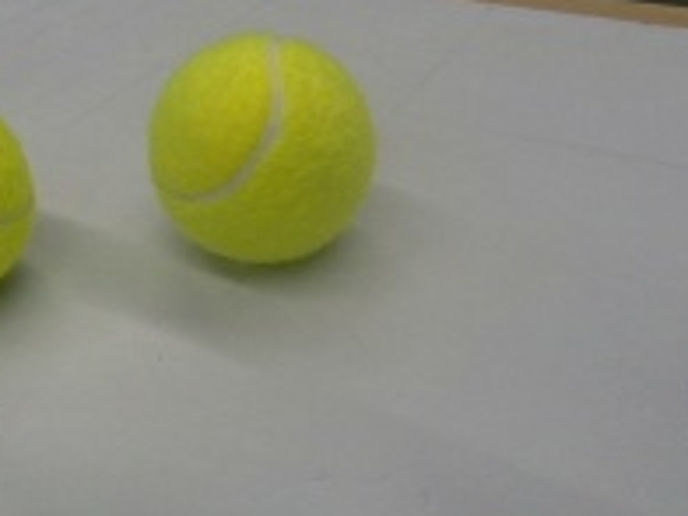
Please report the distance between the lens and pixel (370, 40). In mm, please. Leave out the unit. -> 385
Which is nearest the camera out of pixel (430, 405) and pixel (110, 261)? -> pixel (430, 405)
Is pixel (342, 352) nearer to the camera than pixel (612, 201), or the other way round? -> pixel (342, 352)
Which of pixel (545, 229) and pixel (556, 349) is at the greater distance from the camera? -> pixel (545, 229)
What is the Euclidean distance between pixel (556, 349) and pixel (545, 229)? In mm, please. Leave out the unit. -> 56
Give me the direct distance from pixel (612, 201) to pixel (110, 261). In mm, please. Leave out the unit. -> 169
What's the length of the vector from pixel (430, 405) to pixel (342, 352)? In mm, please. Leave out the unit. -> 28
